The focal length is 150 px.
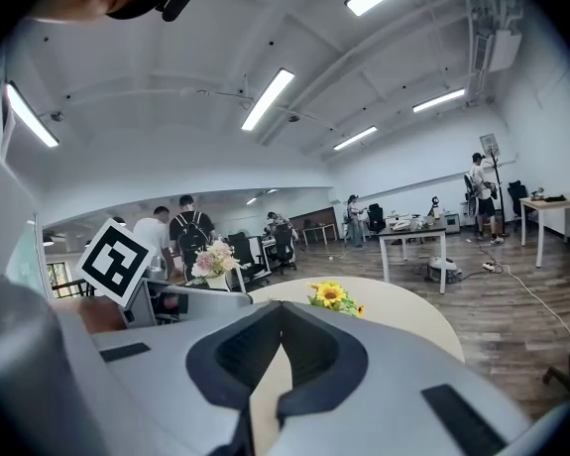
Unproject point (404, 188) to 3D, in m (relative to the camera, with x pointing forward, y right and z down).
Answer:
(3.432, 3.341, -1.089)

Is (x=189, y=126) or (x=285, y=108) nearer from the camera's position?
(x=285, y=108)

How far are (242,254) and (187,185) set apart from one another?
171.9cm

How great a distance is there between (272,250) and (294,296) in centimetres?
300.3

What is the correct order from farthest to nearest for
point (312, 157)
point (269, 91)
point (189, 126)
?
point (312, 157) → point (189, 126) → point (269, 91)

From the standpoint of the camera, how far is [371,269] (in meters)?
2.348

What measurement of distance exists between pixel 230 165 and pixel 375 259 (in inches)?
144.24

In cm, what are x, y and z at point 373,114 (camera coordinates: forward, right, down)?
(282.8, 217.3, -279.6)

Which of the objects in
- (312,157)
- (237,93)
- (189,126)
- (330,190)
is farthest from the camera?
(330,190)

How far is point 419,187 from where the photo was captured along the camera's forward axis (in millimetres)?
3100

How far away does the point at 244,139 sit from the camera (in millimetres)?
3280

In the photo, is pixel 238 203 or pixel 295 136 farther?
pixel 238 203

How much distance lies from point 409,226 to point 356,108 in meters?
3.056

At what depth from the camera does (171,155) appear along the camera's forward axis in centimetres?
232.8

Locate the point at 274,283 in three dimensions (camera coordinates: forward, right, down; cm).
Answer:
(281.6, -21.3, 107.8)

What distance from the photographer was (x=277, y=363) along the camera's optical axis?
351 mm

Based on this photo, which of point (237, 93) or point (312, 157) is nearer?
point (237, 93)

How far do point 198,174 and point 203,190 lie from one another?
0.347 meters

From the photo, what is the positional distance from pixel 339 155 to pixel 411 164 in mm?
2301

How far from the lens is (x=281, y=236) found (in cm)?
327.6

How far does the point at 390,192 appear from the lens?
379.0 centimetres

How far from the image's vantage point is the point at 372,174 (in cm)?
405.6

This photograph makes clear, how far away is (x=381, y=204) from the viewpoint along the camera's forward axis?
13.383 ft
